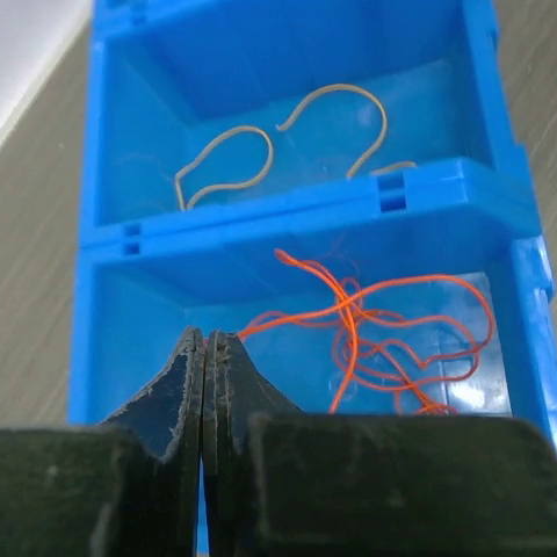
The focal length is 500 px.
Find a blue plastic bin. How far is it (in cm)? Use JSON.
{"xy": [207, 66], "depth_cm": 34.8}
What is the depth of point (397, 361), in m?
0.305
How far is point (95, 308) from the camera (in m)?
0.275
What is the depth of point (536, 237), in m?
0.246
